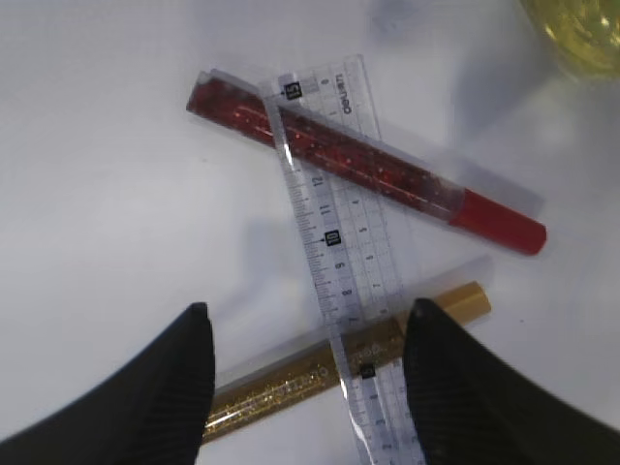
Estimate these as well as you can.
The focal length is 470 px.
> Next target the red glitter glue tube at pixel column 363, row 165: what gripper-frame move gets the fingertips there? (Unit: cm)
2.0 cm right, 2.2 cm up and 5.4 cm forward, gripper frame.
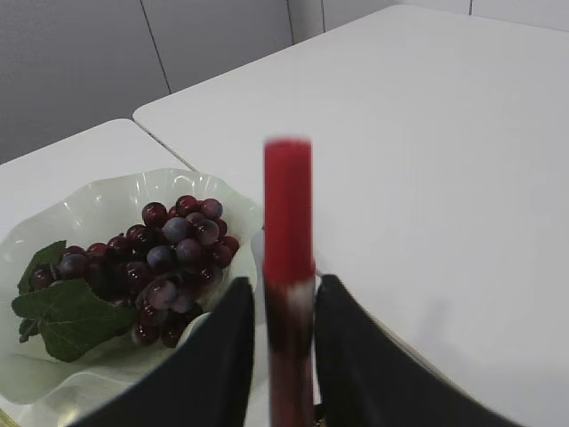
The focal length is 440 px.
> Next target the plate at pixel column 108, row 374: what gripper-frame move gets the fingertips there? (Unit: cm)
9.9 cm left, 12.4 cm down and 9.0 cm forward, gripper frame.
